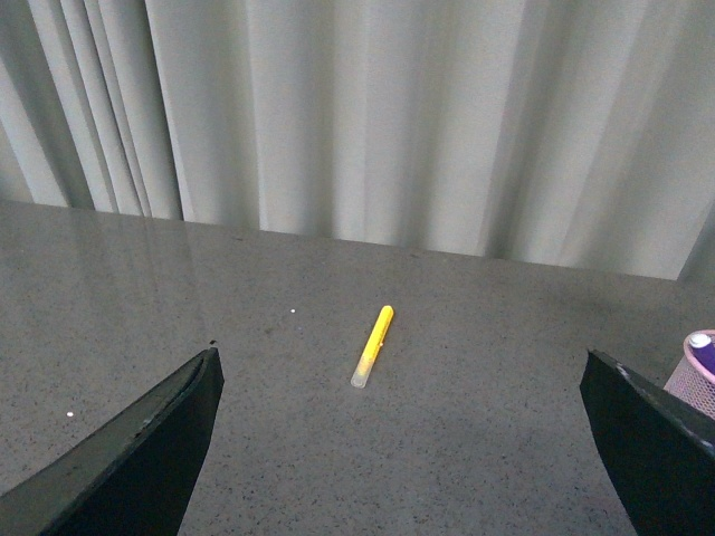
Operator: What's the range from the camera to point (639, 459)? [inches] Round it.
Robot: The camera is 3 in from point (639, 459).
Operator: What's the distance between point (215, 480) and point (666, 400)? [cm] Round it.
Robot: About 35 cm.
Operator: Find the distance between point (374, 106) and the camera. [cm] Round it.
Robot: Estimated at 59 cm.
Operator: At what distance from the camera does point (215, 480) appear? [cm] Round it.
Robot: 35 cm, roughly.
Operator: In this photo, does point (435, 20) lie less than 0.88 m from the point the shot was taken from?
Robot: Yep.
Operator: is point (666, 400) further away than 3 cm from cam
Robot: Yep.
